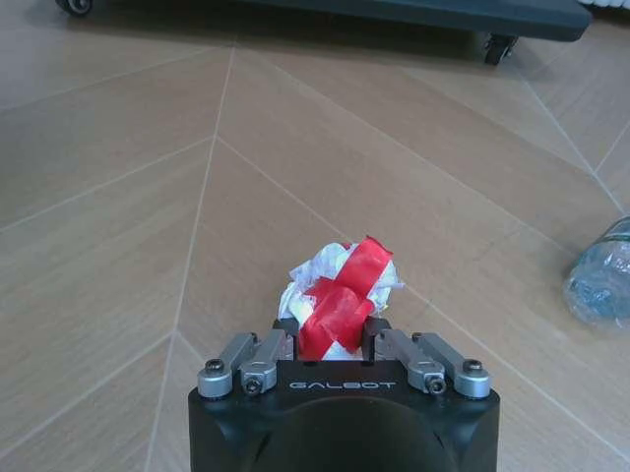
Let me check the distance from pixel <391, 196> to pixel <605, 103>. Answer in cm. 41.2 centimeters
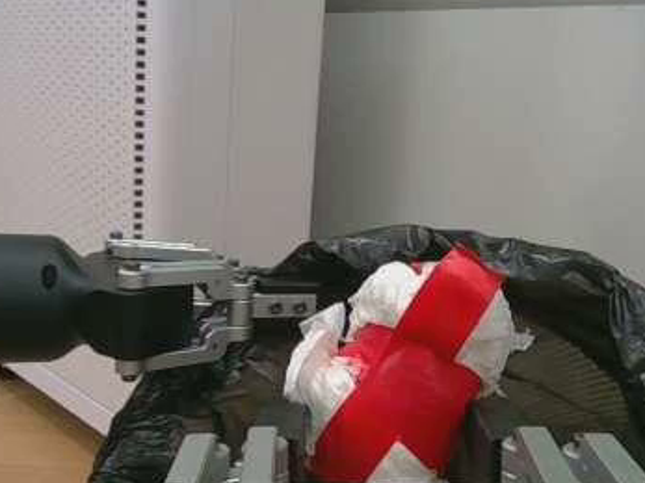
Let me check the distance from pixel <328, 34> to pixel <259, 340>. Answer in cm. 113.8 centimeters
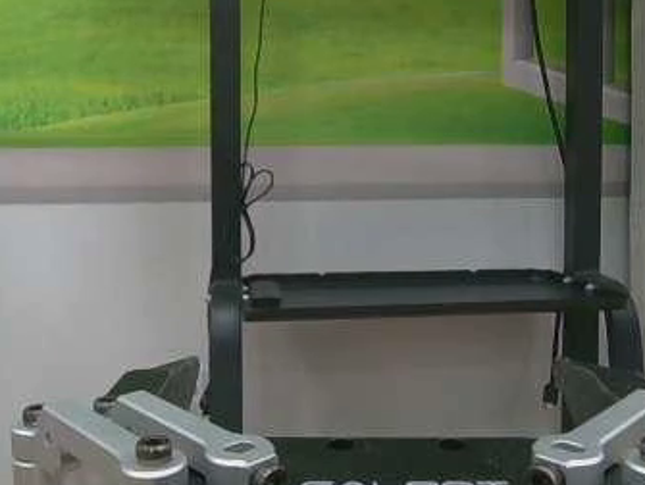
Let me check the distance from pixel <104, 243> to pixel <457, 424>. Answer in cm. 62.4 centimeters
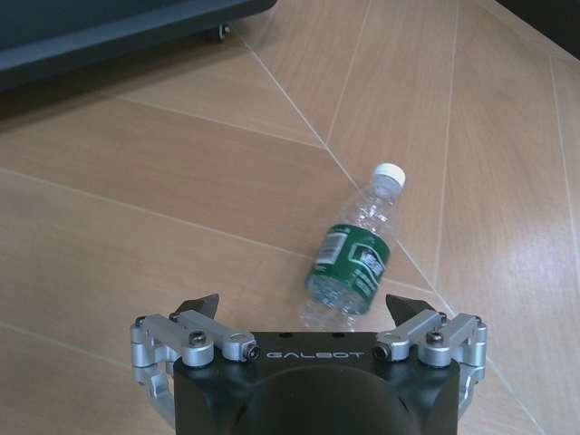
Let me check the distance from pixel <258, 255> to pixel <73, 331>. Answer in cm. 17.5 centimeters
